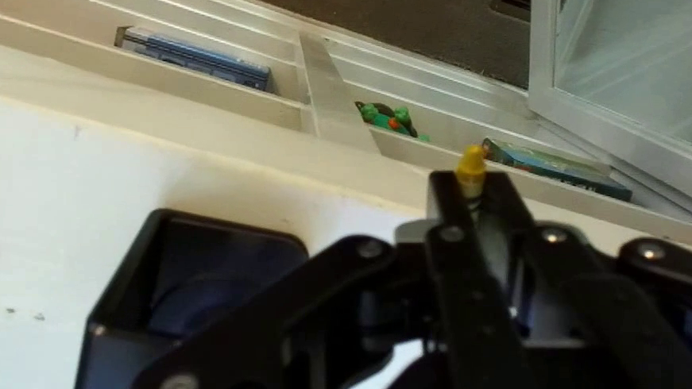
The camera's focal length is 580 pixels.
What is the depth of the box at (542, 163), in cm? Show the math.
Real size ≈ 21.6 cm
Edges: (482, 145), (628, 189)
Size in pixels = sqrt((628 - 482)^2 + (189 - 145)^2) = 152 px
Depth = focal length * real size / size in pixels = 580 * 21.6 / 152 = 82.4 cm
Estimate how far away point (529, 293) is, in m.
0.126
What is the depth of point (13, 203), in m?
0.185
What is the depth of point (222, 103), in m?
0.569
